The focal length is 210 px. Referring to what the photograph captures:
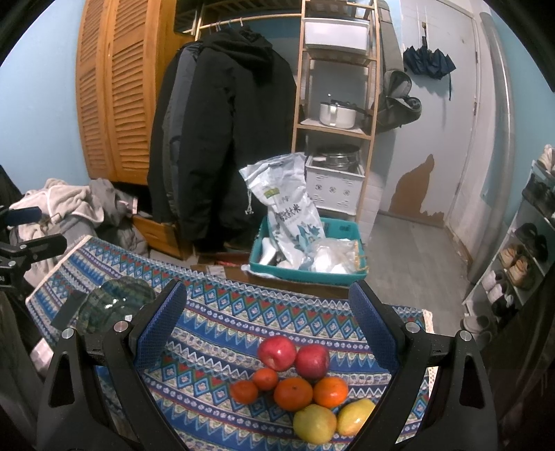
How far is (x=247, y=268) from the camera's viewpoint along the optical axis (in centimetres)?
63.9

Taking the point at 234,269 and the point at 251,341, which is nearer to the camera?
the point at 251,341

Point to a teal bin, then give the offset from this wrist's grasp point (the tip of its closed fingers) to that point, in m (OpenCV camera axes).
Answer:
[309,257], offset (0.123, 0.063, 0.513)

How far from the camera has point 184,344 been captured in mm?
358

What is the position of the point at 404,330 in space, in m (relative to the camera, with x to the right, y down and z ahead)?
(0.054, 0.042, 0.064)

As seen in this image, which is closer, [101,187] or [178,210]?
[178,210]

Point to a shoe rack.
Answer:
(527, 250)

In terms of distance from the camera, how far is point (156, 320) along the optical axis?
75 mm

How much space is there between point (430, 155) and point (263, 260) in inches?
57.09

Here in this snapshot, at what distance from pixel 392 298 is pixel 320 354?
0.808 metres

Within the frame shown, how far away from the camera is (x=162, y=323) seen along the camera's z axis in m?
0.080

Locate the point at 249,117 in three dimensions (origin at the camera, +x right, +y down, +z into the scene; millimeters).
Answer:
(-59, -337, 612)

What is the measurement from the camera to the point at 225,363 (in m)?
0.348

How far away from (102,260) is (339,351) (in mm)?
727

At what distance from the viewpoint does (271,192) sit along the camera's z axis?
2.001ft

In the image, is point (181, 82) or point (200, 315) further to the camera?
point (181, 82)

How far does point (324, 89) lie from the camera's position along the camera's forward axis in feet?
2.754

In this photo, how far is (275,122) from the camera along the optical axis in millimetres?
713

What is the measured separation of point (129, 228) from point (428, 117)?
2.042 metres
